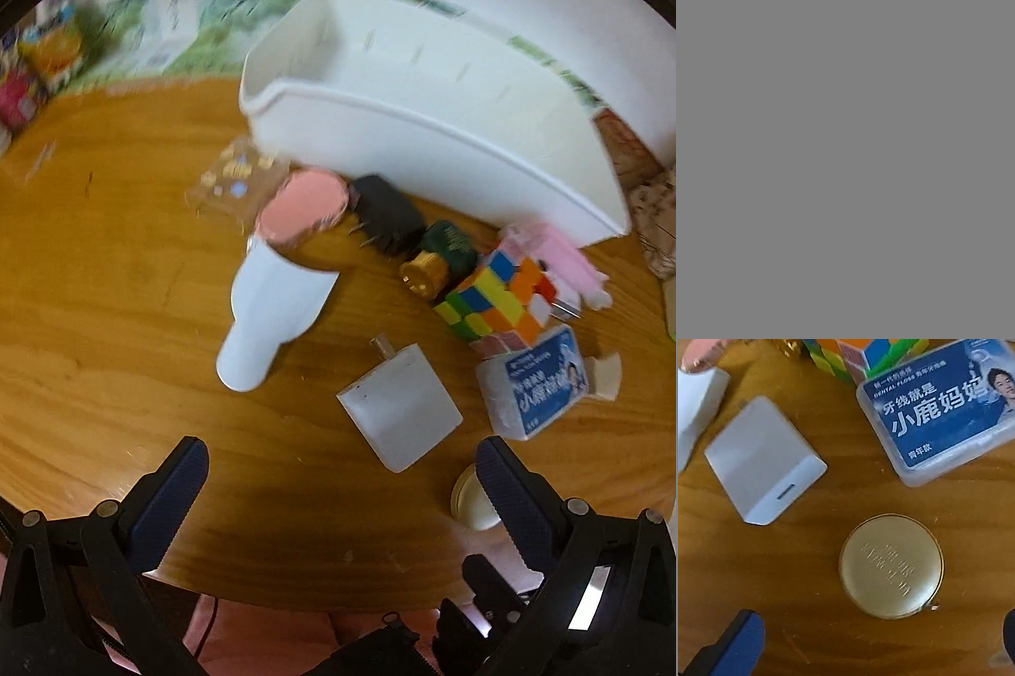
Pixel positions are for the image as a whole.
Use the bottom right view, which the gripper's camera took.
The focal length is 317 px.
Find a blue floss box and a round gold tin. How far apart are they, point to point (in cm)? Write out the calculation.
Blue floss box: pixel (952, 406), depth ≈ 14.5 cm
Round gold tin: pixel (891, 564), depth ≈ 16.1 cm
Difference across the image ≈ 8.4 cm
Depth difference = 16.1 - 14.5 = 1.6 cm
Straight-line distance = √(difference across the image² + depth difference²) = √(8.4² + 1.6²) = 8.6 cm
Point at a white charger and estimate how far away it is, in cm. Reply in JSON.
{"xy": [766, 459], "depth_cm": 16.1}
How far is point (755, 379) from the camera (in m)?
0.20
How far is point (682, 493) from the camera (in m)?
0.20
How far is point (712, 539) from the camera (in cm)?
19.4
